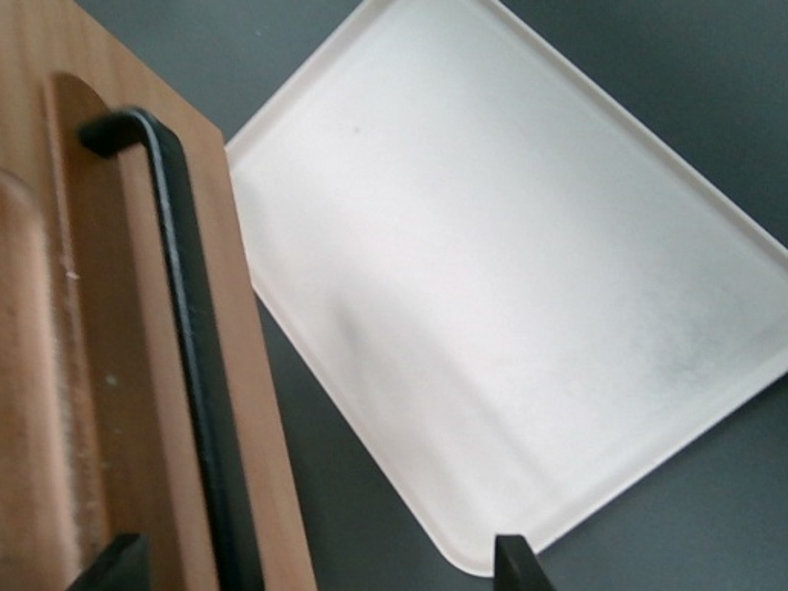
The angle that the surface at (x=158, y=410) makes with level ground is 76°.
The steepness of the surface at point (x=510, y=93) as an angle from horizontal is 0°.
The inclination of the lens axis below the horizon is 69°.
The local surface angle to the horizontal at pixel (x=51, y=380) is 32°.
